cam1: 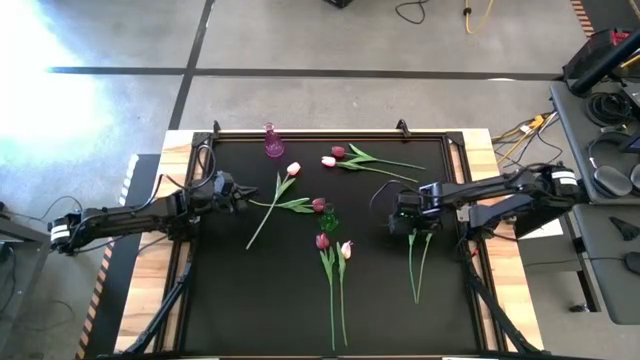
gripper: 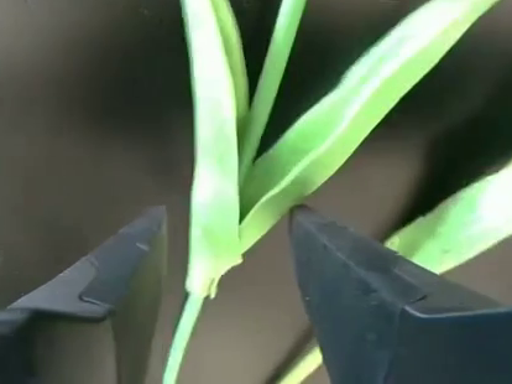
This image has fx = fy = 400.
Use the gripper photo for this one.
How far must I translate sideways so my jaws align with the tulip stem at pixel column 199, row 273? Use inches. 0.4 inches left
